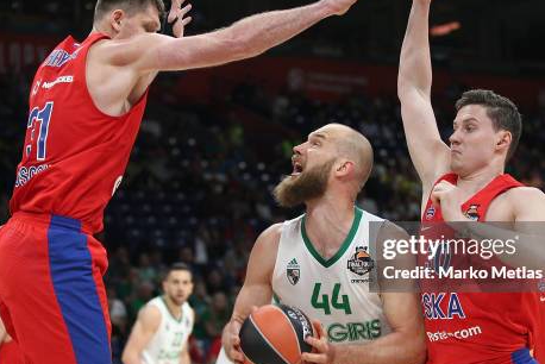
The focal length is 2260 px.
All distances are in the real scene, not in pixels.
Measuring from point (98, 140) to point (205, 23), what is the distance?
112 ft

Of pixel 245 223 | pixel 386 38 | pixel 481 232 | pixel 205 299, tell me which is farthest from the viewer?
pixel 386 38

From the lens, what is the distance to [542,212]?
903 cm

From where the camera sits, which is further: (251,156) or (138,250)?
(251,156)

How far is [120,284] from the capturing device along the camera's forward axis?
28.1m

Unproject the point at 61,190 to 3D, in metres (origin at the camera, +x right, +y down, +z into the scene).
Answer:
(-0.87, 0.04, 9.28)

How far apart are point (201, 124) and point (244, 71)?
183 inches

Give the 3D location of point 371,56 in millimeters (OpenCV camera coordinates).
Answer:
(2100, -2654, 47719)

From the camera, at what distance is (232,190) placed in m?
36.3

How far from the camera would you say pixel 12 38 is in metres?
39.8

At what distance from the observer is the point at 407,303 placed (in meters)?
9.50

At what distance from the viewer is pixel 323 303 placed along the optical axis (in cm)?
964

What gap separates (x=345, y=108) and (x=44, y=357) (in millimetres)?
34891

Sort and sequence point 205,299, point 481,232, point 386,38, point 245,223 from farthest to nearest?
point 386,38, point 245,223, point 205,299, point 481,232

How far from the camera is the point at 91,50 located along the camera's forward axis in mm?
9588

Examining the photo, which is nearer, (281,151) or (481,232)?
(481,232)

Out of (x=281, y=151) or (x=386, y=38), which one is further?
(x=386, y=38)

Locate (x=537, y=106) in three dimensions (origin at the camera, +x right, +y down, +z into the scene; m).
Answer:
(5.91, -1.69, 50.36)

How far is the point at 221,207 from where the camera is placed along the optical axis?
116ft

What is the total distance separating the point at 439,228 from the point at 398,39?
40243 mm

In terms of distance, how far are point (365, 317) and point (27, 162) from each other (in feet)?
5.16

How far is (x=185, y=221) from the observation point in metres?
34.2

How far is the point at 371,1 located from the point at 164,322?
3115 centimetres
